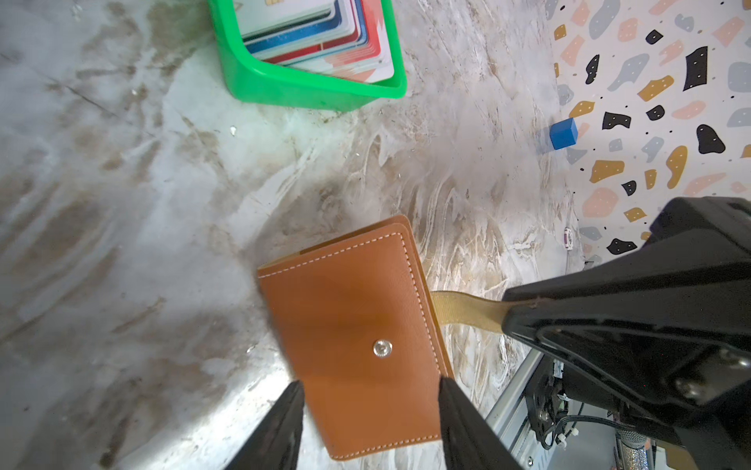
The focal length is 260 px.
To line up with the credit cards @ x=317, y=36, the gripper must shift left.
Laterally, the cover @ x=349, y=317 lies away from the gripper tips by 0.4 inches left.
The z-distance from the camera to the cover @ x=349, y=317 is 4.9 inches.
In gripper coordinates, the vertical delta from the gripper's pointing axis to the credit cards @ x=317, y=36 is 4.6 inches up.
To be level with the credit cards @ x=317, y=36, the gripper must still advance 3.8 inches.
